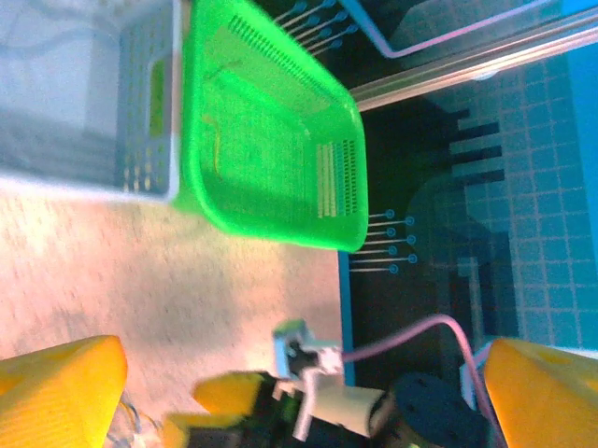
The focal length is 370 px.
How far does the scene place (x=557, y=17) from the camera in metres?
0.558

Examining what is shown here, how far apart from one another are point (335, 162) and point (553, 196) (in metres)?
0.356

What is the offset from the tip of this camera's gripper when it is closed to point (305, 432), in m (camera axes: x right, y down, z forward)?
(0.003, 0.124, 0.179)

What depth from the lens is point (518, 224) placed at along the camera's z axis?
60.4 centimetres

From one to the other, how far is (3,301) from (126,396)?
140 mm

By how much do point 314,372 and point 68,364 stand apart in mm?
219

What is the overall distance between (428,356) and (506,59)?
0.540 meters

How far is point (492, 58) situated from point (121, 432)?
0.752m

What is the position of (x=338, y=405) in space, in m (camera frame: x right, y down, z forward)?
(0.059, 0.271, 0.538)

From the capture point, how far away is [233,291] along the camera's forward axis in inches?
18.67

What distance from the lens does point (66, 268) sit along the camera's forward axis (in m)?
0.312

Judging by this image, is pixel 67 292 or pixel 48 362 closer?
pixel 48 362

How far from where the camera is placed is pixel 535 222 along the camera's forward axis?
0.589m

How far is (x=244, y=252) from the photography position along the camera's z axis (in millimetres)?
499

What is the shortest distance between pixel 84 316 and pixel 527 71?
734mm

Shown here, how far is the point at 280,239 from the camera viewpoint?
0.411 metres

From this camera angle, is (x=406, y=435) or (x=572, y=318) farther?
(x=572, y=318)

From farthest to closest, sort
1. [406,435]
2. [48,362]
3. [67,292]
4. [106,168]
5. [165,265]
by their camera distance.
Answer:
[165,265], [106,168], [67,292], [406,435], [48,362]

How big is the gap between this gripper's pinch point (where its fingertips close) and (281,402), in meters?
0.225

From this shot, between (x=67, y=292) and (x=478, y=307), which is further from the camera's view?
(x=478, y=307)

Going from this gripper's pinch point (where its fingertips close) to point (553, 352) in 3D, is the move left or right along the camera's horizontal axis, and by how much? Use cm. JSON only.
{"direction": "right", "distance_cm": 5.6}

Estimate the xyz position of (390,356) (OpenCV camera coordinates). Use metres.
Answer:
(0.177, 0.258, 0.705)

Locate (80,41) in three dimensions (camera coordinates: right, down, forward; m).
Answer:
(-0.206, -0.172, 0.339)

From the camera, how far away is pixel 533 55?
1.970 feet

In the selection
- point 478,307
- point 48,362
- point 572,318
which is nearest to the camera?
point 48,362

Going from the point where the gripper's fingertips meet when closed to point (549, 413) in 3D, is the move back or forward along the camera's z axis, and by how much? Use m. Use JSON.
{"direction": "back", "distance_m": 0.023}

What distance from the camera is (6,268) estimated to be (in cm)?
27.7
